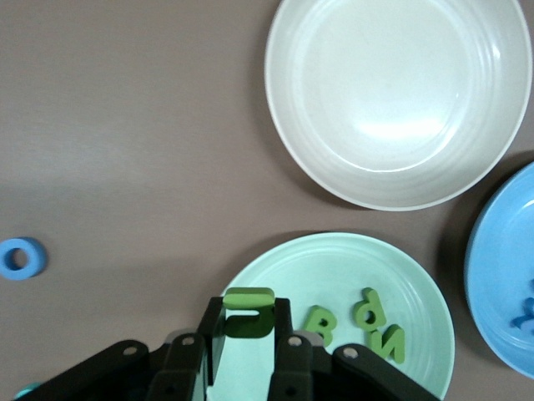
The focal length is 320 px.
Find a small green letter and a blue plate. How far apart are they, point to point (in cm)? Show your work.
Small green letter: at (370, 317), depth ≈ 26.9 cm
Blue plate: at (499, 262), depth ≈ 27.4 cm
Gap in the image plane ≈ 12.1 cm
Depth gap = 27.4 − 26.9 = 0.5 cm
Total distance = √(gap in the image plane² + depth gap²) = √(12.1² + 0.5²) = 12.1 cm
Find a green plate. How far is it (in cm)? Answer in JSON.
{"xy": [325, 269], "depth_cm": 26.0}
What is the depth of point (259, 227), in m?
0.26
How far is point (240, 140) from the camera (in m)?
0.26
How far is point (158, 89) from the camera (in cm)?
24.7
